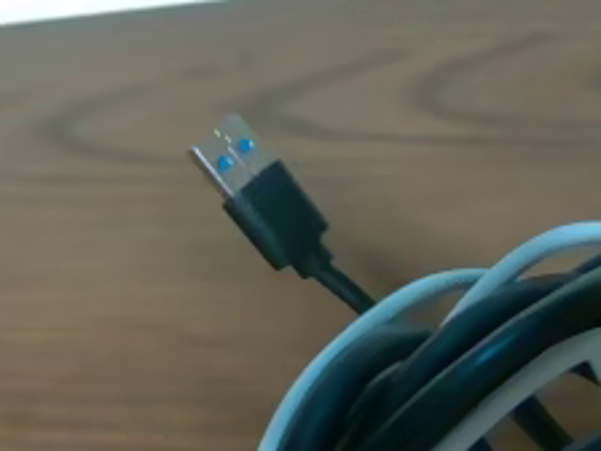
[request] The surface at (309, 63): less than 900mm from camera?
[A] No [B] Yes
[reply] B
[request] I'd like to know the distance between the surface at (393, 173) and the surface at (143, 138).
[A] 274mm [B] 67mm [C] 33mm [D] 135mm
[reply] D
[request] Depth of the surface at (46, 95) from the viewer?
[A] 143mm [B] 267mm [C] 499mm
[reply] C
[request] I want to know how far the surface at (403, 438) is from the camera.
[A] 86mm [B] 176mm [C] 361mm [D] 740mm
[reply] A
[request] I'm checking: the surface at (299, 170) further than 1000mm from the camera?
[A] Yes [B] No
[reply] B
